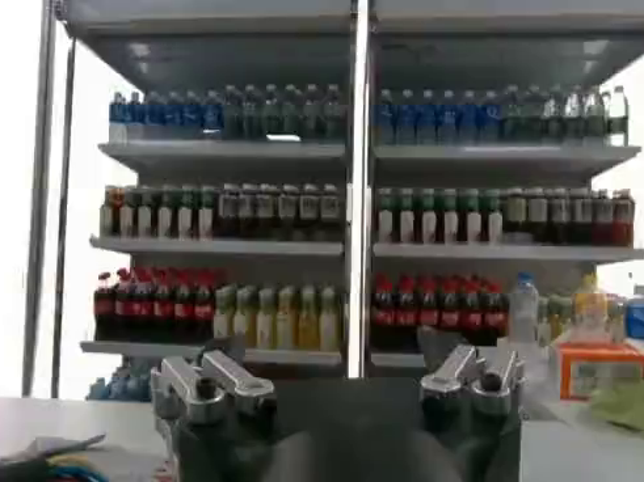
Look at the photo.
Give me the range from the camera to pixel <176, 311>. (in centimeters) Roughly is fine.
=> 147
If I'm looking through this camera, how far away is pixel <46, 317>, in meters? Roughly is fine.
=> 2.14
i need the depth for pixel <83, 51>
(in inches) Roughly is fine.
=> 87
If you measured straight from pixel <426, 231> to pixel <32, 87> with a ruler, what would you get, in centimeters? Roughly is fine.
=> 213
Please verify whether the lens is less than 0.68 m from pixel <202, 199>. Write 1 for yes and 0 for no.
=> 0
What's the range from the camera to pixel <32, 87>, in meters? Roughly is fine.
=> 2.23
